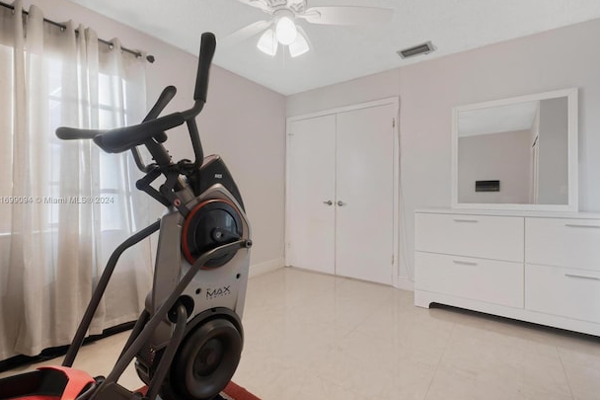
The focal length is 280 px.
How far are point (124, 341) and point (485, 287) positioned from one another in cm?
267

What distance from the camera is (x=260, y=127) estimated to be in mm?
3493

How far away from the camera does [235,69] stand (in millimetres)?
3088

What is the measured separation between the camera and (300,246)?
3759mm

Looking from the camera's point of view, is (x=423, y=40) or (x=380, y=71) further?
(x=380, y=71)

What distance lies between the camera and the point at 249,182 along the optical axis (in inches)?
132

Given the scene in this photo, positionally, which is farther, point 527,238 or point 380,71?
point 380,71

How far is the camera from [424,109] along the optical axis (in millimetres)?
2859

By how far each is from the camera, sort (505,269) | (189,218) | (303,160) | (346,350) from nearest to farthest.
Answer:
(189,218), (346,350), (505,269), (303,160)

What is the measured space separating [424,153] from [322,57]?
140 cm

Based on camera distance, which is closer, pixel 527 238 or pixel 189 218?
pixel 189 218

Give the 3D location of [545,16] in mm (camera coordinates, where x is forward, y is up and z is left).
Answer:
(2105, 1373, -1835)

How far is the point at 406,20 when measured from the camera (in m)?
2.16

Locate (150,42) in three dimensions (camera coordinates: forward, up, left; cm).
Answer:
(242, 133, 127)

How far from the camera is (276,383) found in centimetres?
148

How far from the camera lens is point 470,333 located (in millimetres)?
2005

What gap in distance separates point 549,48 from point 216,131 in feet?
9.93

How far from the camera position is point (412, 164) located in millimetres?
2933

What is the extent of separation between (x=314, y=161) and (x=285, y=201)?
674 millimetres

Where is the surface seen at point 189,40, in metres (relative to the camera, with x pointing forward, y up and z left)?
(2.49, 1.40, 0.96)

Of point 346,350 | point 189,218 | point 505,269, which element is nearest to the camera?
point 189,218

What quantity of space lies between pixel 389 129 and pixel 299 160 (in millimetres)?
1214

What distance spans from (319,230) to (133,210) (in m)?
2.10
